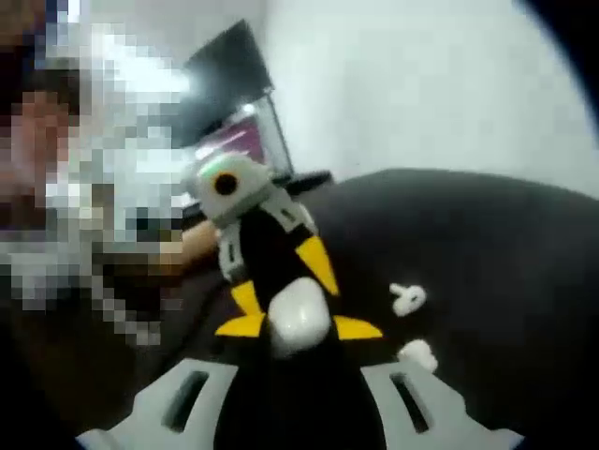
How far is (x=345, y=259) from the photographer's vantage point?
19.9 centimetres

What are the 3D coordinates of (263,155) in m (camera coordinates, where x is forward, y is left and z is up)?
(0.699, 0.136, 0.267)

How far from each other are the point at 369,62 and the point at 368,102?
172 mm

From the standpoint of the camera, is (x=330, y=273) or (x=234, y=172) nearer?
(x=330, y=273)

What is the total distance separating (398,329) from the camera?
0.10m

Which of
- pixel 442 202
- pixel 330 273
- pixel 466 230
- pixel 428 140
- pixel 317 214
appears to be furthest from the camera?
pixel 428 140

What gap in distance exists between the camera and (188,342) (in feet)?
0.43

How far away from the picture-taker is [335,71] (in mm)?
670

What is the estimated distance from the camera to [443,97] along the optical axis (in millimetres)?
331

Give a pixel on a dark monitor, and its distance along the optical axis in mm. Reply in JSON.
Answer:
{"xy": [230, 88], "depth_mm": 579}

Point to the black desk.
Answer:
(487, 244)

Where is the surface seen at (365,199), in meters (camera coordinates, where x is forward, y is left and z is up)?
(0.388, -0.134, 0.056)

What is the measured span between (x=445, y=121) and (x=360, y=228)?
43.7 centimetres

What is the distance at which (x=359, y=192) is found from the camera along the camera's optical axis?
45.3cm

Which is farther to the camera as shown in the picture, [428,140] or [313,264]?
[428,140]

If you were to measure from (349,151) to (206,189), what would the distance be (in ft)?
2.90

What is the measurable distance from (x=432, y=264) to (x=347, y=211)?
21.3cm

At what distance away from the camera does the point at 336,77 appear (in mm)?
690

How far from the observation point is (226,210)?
189mm
